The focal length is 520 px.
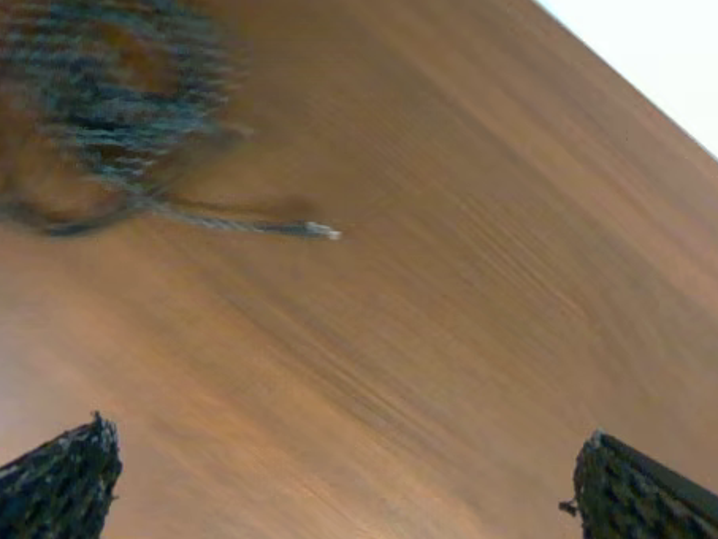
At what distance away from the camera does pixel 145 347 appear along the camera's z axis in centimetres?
36.5

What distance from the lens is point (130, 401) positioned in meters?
0.356

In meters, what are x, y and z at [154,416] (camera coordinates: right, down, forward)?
(-0.143, 0.103, 0.357)

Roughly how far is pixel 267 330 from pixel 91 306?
0.125 meters

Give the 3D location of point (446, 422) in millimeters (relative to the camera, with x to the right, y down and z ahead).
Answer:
(68, 120, 401)

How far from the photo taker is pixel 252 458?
0.365 meters

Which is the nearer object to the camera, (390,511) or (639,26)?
(390,511)

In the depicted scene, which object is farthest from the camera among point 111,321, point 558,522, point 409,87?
point 409,87

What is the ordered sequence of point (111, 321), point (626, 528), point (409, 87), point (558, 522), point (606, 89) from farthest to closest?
point (606, 89) > point (409, 87) > point (558, 522) > point (111, 321) > point (626, 528)

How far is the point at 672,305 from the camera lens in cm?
47.0

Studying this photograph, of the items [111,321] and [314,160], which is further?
[314,160]

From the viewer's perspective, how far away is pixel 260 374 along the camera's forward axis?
14.89 inches

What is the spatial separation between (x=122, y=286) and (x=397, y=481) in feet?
0.814

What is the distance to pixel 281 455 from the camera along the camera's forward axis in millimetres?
370

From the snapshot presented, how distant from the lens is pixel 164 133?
1.311 ft

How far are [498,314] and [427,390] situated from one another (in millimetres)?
89

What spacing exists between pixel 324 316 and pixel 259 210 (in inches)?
3.84

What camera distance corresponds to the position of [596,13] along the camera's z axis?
1.566 feet

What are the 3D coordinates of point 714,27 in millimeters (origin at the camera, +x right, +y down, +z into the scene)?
(294, -200, 427)

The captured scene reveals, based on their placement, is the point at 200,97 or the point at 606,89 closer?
the point at 200,97

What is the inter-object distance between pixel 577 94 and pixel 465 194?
0.536 ft

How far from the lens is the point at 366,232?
1.377 feet

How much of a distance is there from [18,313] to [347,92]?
0.304m
